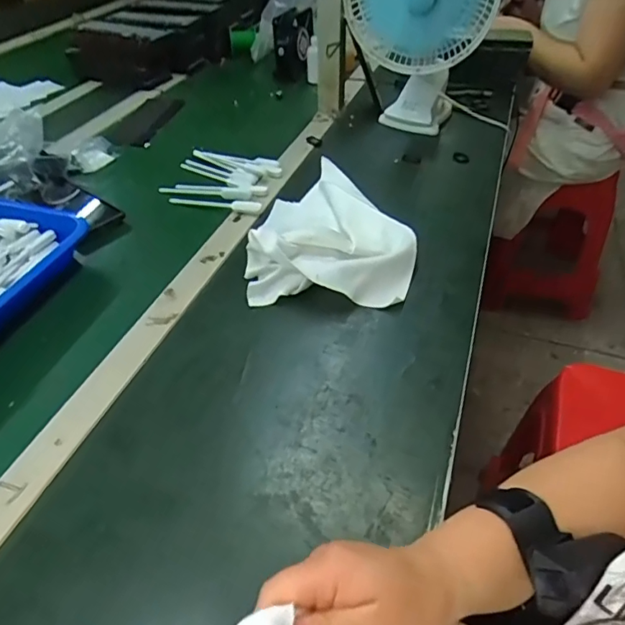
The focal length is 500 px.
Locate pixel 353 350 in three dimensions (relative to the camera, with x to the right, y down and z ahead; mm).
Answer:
(41, 37, 497)

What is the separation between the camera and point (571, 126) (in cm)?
117.7

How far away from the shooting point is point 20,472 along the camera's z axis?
1.318 ft

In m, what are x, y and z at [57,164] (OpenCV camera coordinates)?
(-0.385, -0.222, 0.760)

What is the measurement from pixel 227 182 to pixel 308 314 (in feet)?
1.043

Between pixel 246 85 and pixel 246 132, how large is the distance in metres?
0.232

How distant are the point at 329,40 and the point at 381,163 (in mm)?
292

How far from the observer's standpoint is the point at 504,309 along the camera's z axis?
5.787 ft

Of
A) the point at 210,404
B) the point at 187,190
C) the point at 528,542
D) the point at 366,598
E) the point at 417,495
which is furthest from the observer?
the point at 187,190

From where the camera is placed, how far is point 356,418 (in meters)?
0.438

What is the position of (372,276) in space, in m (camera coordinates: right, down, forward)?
(0.064, -0.039, 0.542)

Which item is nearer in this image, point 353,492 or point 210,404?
point 353,492

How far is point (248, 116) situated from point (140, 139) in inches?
8.38

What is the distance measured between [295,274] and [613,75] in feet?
3.311

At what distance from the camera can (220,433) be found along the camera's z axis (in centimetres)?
41.8

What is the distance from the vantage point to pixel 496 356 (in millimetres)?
1555

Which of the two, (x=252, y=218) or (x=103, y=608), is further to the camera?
(x=252, y=218)

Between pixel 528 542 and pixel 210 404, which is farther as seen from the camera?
pixel 210 404

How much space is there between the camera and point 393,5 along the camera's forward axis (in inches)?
30.46

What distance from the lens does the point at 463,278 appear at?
0.587 m

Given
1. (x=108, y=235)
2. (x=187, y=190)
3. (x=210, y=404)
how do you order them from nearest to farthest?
(x=210, y=404) → (x=108, y=235) → (x=187, y=190)

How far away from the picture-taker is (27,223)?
2.089 feet

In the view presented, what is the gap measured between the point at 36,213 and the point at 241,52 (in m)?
0.820
